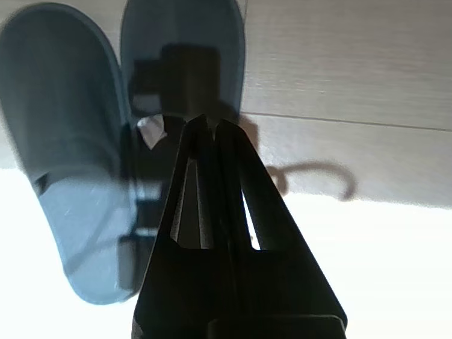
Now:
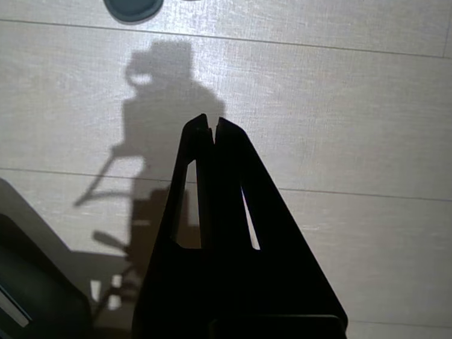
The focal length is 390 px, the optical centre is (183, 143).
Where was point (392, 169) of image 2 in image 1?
out of view
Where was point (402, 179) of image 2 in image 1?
out of view
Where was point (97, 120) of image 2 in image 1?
out of view
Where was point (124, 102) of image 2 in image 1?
out of view
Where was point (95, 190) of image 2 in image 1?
out of view
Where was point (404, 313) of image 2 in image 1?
out of view
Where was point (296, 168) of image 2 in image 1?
out of view
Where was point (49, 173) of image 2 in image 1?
out of view
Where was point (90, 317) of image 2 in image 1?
out of view
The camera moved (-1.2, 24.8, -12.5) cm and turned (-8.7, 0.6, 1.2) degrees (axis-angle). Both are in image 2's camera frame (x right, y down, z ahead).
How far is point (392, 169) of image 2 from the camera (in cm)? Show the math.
In image 1: out of view, so can't triangulate
Depth: about 54.6 cm
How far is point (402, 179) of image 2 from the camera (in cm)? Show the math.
In image 1: out of view, so can't triangulate
Depth: about 55.0 cm
